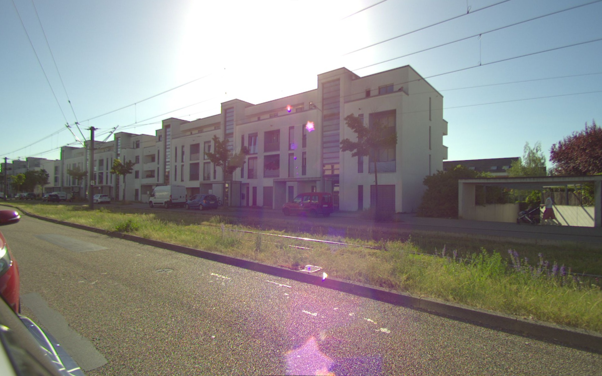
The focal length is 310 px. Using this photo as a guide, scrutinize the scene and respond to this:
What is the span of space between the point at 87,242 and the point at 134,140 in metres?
58.1

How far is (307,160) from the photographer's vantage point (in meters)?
31.7

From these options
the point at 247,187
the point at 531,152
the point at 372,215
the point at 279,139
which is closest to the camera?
the point at 372,215

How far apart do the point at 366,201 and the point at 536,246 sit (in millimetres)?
17874

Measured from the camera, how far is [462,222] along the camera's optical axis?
18.3 meters

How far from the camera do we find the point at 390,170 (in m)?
26.2

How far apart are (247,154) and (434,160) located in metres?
19.0

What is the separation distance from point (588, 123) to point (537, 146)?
109 feet

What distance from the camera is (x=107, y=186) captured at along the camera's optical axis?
6390cm

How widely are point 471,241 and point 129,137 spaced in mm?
65466

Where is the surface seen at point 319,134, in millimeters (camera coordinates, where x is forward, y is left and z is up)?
(30766, -2328, 4972)

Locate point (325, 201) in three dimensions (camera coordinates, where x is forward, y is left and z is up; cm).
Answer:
(2167, -200, -101)

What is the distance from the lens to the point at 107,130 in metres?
28.1

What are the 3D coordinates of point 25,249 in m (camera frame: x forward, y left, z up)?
(8.32, 7.21, -1.61)

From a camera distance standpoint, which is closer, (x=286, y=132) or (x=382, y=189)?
(x=382, y=189)

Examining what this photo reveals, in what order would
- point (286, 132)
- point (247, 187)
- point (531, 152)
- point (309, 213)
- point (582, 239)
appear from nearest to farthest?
point (582, 239)
point (309, 213)
point (286, 132)
point (247, 187)
point (531, 152)

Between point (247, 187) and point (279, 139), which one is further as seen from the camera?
point (247, 187)

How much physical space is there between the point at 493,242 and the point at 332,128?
2370 cm

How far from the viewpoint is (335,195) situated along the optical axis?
2994cm

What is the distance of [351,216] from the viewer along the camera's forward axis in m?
23.1

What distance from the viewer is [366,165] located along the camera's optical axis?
90.3 feet

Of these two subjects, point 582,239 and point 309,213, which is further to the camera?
point 309,213

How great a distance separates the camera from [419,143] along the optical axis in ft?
94.6
